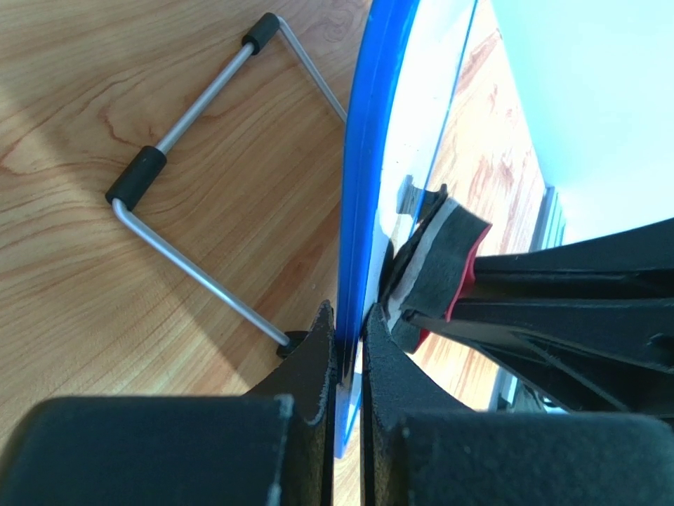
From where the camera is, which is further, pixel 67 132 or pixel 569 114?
pixel 569 114

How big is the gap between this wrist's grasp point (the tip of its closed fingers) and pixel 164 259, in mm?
85

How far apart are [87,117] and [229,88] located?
0.075 meters

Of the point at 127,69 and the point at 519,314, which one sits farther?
the point at 127,69

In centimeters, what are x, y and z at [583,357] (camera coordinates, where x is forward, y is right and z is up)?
(15.0, 8.3, -3.5)

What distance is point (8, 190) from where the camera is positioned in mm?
147

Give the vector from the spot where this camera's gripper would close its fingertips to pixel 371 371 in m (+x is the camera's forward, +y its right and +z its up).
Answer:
(-0.058, 0.002, -0.003)

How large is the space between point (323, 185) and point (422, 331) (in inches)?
5.09

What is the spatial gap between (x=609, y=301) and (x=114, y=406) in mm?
138

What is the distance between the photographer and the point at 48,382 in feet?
0.489

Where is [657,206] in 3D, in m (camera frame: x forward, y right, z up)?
(0.723, 0.526, 0.075)

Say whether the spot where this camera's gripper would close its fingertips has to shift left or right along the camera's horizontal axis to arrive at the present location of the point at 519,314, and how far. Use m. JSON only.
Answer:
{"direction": "right", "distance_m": 0.054}

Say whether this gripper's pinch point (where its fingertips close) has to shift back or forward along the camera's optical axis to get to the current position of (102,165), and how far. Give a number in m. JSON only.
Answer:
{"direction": "forward", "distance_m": 0.023}

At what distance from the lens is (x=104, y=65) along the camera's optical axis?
17.7 cm

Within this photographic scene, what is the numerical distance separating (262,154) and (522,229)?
18.22 inches

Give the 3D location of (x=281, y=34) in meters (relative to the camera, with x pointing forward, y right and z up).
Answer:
(0.259, -0.031, 0.124)

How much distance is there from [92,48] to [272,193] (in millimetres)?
99

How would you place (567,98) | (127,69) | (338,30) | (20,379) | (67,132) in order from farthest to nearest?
(567,98) > (338,30) > (127,69) > (67,132) > (20,379)

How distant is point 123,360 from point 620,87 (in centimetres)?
70.3

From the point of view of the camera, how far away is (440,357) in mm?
369

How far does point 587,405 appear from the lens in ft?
0.526

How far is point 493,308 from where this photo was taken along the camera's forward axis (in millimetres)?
150

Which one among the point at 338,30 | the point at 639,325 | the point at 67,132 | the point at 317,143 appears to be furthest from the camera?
the point at 338,30

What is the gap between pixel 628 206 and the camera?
74.3 centimetres

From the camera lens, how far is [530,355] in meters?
0.167

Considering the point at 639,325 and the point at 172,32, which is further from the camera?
the point at 172,32

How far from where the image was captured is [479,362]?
43.2 cm
